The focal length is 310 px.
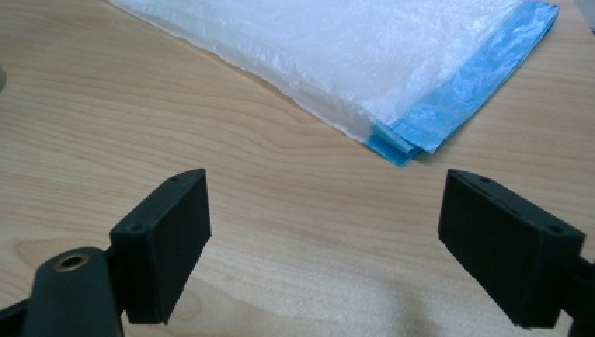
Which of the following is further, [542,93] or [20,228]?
[542,93]

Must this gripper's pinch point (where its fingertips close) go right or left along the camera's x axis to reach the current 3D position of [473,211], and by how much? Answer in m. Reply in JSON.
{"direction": "right", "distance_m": 0.038}

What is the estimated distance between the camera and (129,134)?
0.642 ft

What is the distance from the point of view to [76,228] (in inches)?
5.88

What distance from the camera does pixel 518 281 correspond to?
6.8 centimetres

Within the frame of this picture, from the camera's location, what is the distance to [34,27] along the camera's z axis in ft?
1.102

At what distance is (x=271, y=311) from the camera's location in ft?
0.381

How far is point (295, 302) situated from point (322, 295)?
11 mm

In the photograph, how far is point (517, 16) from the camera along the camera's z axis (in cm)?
24.2

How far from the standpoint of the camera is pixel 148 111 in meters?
0.211

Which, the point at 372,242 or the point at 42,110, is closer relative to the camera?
the point at 372,242

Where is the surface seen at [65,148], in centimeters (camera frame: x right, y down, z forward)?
(-14.6, -1.2, 19.1)

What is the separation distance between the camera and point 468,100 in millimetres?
186

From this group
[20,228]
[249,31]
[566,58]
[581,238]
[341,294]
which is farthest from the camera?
[249,31]

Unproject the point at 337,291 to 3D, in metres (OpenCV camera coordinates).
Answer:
(0.016, 0.048, 0.119)

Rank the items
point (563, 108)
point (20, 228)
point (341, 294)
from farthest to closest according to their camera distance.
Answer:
point (563, 108) > point (20, 228) > point (341, 294)

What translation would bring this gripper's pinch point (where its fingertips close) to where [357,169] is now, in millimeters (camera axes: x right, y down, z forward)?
(23, -6, 48)

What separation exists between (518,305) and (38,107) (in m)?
0.300

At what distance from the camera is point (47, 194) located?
0.166m

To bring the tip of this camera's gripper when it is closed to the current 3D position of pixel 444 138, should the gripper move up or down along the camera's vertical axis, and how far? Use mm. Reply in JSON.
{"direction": "up", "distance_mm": 22}

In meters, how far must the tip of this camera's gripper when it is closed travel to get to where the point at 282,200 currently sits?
0.042

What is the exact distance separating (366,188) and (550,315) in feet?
0.297

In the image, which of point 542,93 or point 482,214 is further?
point 542,93

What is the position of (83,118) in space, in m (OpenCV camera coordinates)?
(-0.149, -0.034, 0.212)

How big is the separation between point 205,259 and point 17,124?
0.624 feet

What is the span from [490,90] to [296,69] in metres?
0.128

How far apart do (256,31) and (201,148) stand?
0.141 metres
